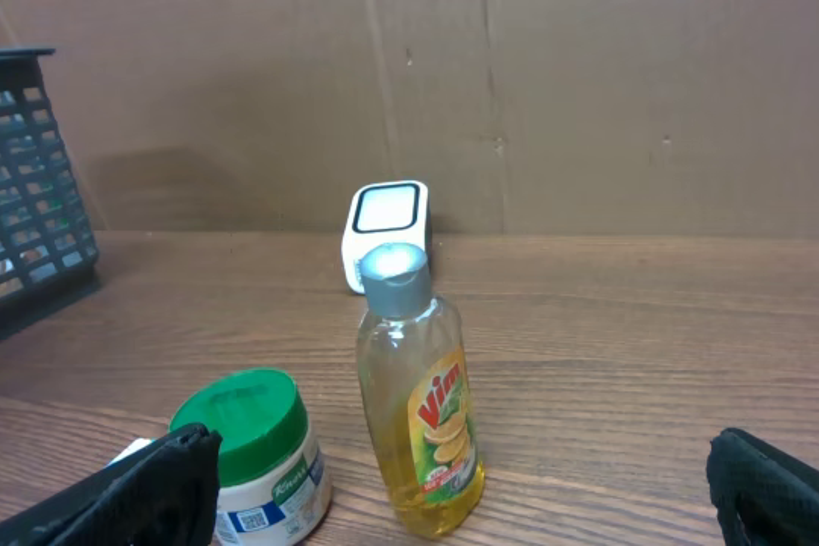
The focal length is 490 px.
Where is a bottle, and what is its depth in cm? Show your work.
Pixel: (413, 378)
Opposite edges: (363, 397), (467, 381)
Apparent size = √((467 − 363)² + (397 − 381)²) = 105 px
True size ≈ 5.1 cm
Distance = focal length × true size / apparent size = 490 × 5.1 / 105 = 23.8 cm
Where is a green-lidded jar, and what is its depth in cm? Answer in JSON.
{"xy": [247, 407], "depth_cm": 25.3}
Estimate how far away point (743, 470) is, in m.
0.084
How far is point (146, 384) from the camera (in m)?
0.430
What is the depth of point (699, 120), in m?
0.523
